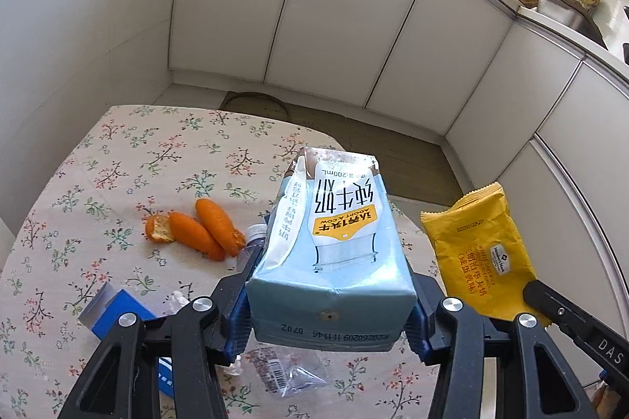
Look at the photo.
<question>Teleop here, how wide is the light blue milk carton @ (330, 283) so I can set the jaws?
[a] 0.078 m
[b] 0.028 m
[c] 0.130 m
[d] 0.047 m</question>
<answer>d</answer>
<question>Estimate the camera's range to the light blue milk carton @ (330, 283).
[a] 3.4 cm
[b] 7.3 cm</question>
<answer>b</answer>
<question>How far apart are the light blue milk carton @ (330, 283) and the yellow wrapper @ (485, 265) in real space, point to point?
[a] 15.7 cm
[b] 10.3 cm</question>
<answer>a</answer>
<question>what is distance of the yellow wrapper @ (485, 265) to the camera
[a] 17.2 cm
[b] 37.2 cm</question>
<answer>a</answer>
